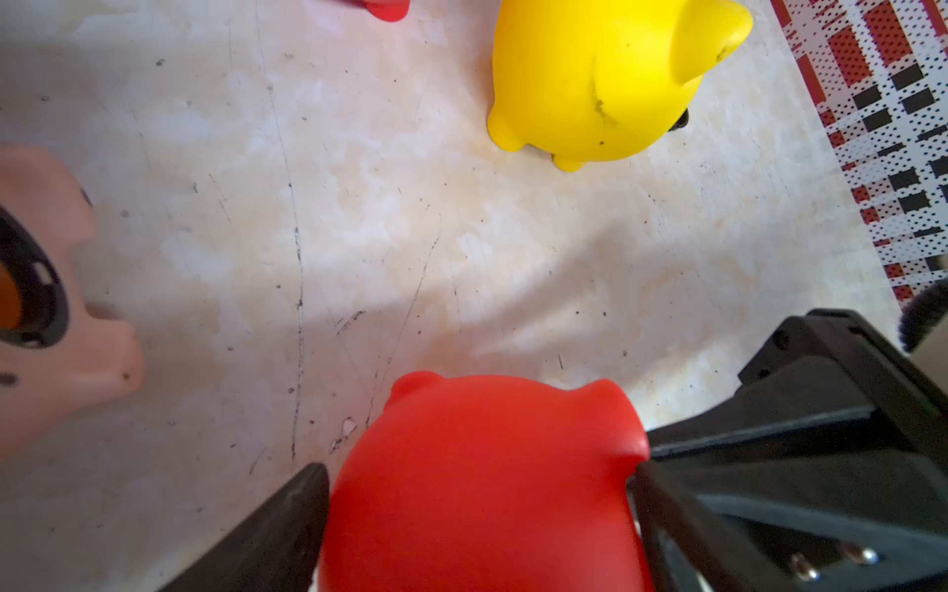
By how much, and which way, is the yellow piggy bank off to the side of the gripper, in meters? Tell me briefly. Roughly 0.055 meters right for the yellow piggy bank.
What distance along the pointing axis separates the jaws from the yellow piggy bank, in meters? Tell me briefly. Looks like 0.114 meters.
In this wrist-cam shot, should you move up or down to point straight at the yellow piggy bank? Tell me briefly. Move the hand up.
